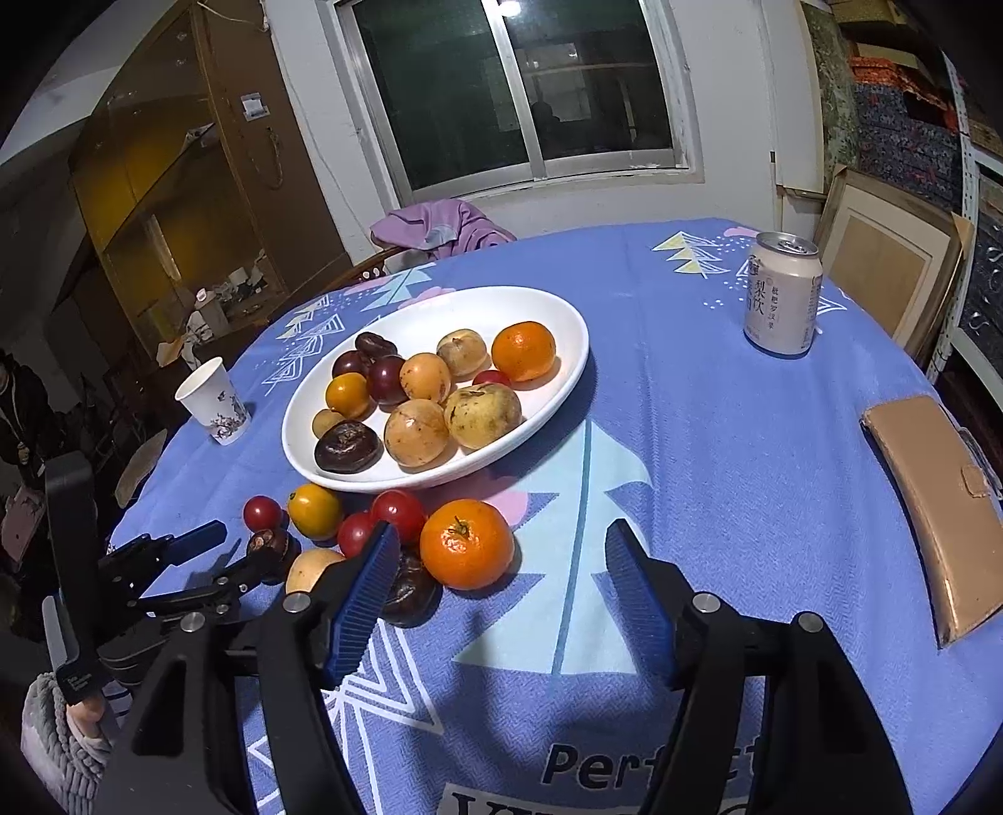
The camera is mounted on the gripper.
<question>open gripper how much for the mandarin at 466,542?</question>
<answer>4.4 centimetres</answer>
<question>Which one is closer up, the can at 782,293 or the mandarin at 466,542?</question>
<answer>the mandarin</answer>
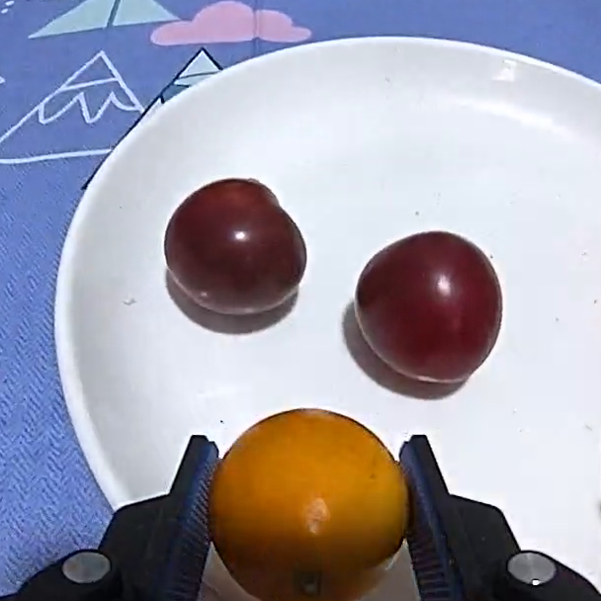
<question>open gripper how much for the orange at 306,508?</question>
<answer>3.4 centimetres</answer>
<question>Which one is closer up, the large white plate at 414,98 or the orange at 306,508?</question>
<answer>the orange</answer>
